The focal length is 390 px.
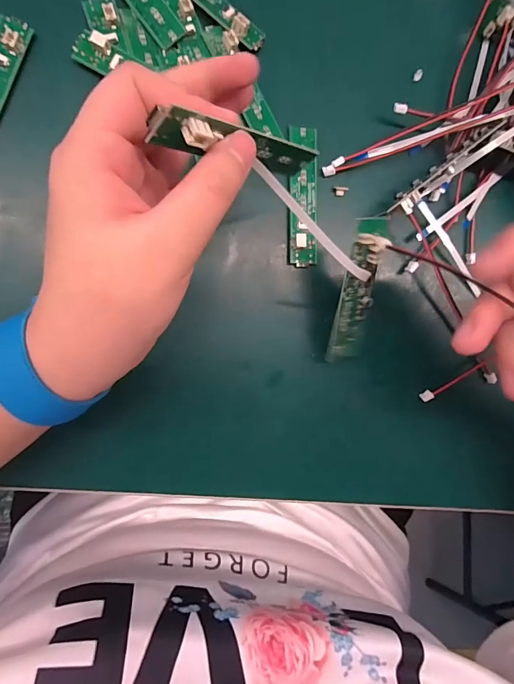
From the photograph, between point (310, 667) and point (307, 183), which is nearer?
point (310, 667)

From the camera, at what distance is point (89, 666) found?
14.6 centimetres

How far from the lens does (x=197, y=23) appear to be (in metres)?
0.222

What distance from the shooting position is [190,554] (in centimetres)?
23.7

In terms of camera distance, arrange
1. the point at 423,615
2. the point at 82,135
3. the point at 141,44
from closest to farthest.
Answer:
the point at 82,135, the point at 141,44, the point at 423,615

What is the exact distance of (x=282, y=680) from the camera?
16.4 centimetres

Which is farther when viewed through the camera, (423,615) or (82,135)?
(423,615)

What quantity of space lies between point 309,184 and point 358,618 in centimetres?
23.6

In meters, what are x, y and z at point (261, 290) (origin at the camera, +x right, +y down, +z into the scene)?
(0.003, -0.032, 0.243)

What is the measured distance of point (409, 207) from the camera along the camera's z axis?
9.27 inches

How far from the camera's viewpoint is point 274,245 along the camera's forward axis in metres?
0.240

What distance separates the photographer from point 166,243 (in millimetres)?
133

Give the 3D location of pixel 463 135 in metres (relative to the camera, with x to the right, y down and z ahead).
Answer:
(0.129, -0.130, 0.248)

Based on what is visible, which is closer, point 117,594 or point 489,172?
point 117,594

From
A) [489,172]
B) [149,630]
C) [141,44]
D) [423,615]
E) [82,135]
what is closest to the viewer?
[82,135]

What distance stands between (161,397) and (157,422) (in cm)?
1.4

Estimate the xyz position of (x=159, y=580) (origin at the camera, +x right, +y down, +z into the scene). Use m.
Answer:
(-0.047, 0.114, 0.190)

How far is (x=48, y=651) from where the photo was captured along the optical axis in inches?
5.83

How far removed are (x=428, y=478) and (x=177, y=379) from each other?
6.96 inches

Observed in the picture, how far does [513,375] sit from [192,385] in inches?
6.21

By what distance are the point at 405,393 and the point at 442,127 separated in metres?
0.170

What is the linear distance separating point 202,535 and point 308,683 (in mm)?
115

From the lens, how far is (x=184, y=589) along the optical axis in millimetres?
187
